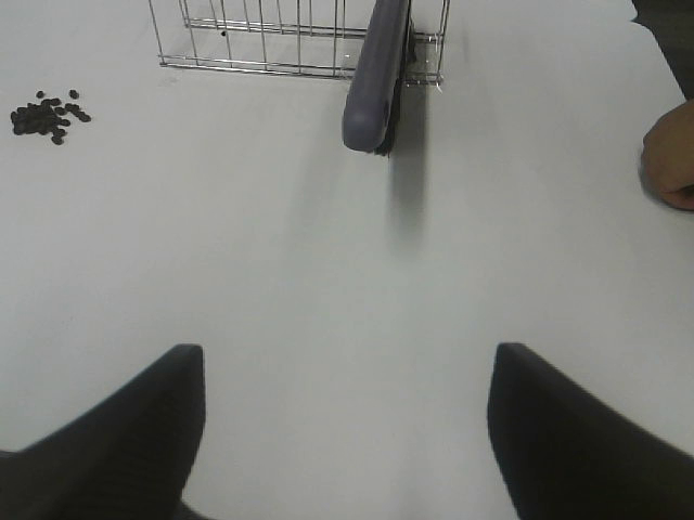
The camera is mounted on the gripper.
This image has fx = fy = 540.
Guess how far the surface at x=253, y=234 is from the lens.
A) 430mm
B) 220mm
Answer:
A) 430mm
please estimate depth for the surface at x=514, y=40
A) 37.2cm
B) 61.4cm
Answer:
B) 61.4cm
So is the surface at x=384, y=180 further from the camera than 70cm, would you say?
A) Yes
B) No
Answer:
B) No
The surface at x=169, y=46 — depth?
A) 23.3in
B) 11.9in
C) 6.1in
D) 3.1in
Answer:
A) 23.3in
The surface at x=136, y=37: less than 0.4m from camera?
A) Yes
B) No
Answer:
B) No
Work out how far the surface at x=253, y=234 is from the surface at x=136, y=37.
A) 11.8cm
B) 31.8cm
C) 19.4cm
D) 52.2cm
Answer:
B) 31.8cm
